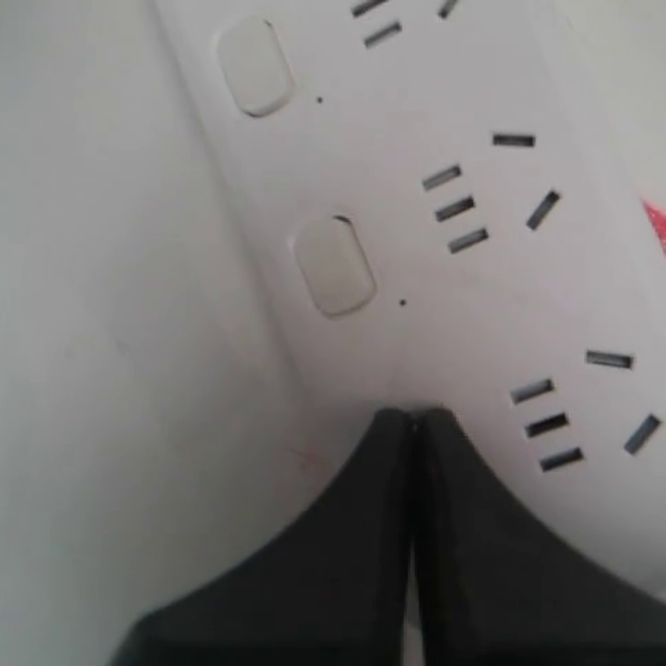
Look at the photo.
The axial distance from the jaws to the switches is 30 millimetres.
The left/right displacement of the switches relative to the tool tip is 16 millimetres to the left.
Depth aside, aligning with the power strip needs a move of 20 millimetres to the right and 30 millimetres up.
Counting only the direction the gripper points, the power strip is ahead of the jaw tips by 22 millimetres.
